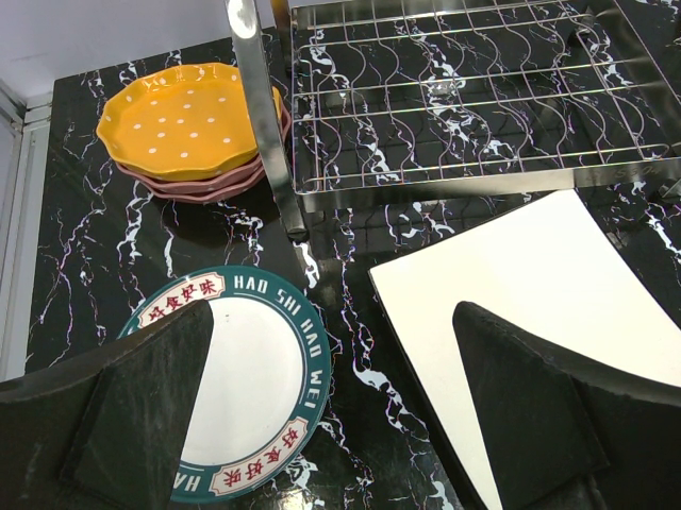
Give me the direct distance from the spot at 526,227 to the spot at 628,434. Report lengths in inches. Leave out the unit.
13.6
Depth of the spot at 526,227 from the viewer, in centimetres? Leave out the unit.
37.9
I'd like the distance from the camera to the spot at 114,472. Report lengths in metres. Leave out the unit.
0.083
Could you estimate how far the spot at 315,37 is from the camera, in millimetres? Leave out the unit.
576
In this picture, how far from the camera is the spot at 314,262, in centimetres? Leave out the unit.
42.1
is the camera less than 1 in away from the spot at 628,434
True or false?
false
